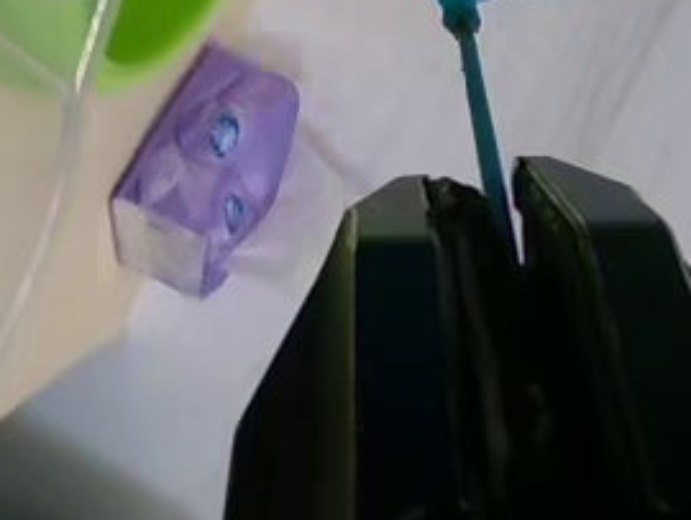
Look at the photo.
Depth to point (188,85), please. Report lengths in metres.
Around 0.545 m.
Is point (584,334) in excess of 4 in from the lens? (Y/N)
N
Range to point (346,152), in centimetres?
60.9 cm, roughly.
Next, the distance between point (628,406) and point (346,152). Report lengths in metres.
Roughly 0.554 m in a straight line.
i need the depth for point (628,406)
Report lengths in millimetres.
Somewhere near 61 mm.
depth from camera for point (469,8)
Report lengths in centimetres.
It's about 16.2 cm away.
